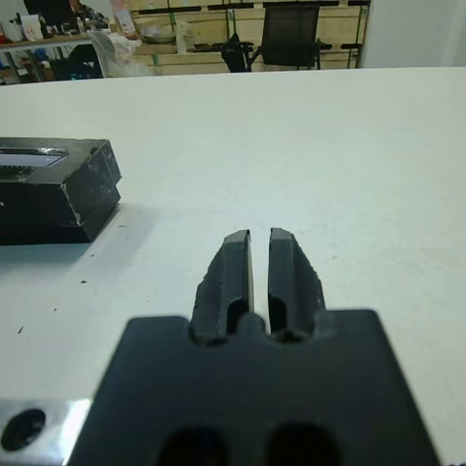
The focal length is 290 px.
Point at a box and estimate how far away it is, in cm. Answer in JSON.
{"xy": [9, 189], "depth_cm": 13.9}
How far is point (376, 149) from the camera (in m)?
0.26
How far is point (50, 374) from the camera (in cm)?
10.5
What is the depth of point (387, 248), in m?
0.15
